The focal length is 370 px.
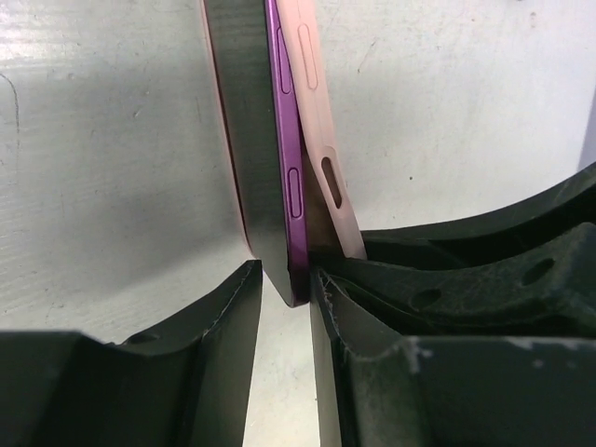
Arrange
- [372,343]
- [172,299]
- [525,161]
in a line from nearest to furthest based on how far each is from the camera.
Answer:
[372,343], [172,299], [525,161]

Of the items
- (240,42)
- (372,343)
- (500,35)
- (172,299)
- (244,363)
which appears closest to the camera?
(372,343)

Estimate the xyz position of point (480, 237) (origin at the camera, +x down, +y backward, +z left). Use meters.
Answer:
(0.003, -0.108, -0.055)

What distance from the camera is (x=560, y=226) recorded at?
9.0 cm

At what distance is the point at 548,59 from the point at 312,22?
1.129 feet

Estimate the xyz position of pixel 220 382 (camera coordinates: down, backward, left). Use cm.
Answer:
(3.1, -7.3, 1.5)

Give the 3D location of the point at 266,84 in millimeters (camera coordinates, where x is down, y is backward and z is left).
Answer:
(-49, -126, 10)

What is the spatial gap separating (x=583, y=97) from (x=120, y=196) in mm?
503

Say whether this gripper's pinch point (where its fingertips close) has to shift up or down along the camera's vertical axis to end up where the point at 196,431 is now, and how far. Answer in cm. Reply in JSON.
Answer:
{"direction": "down", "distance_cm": 2.0}

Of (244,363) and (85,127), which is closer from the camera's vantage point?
(244,363)

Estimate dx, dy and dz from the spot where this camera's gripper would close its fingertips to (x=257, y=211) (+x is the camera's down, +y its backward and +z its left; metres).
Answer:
(-0.024, -0.017, 0.013)

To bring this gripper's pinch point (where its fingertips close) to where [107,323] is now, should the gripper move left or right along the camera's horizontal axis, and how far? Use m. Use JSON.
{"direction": "left", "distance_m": 0.083}

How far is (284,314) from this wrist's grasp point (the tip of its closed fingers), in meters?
0.093

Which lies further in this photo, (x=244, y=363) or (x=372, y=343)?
(x=244, y=363)

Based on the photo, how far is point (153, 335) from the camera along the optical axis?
2.93 inches

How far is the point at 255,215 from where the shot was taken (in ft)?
0.562

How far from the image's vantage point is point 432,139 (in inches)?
10.78

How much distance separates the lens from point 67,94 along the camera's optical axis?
0.136 metres

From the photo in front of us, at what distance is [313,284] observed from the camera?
12.7 cm

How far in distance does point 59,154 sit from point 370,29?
17.5 cm

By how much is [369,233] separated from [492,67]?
0.759ft

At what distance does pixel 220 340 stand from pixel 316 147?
0.249ft

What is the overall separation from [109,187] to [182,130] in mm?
40

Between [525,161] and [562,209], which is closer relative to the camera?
[562,209]

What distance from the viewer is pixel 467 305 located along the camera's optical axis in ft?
0.269

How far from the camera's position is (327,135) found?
12.8 cm

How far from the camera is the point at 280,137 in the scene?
125mm
